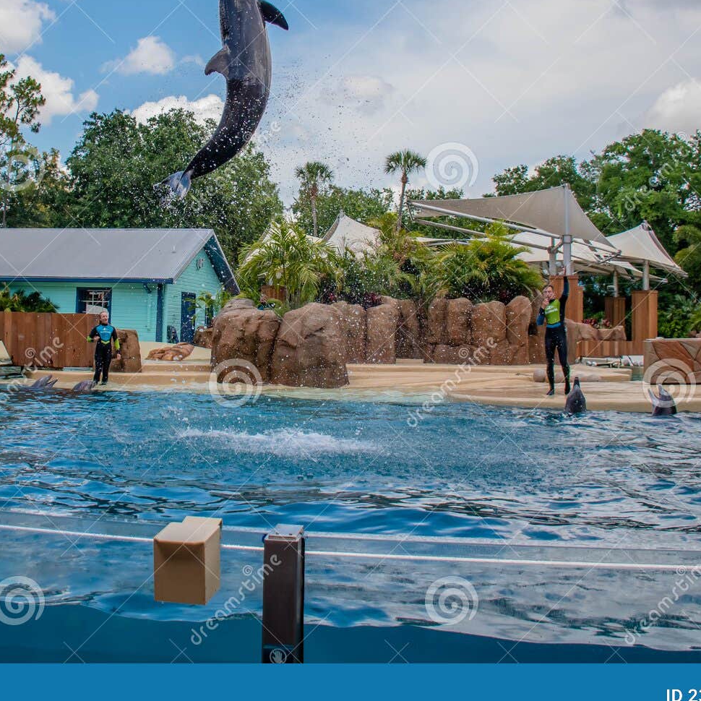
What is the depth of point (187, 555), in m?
2.91
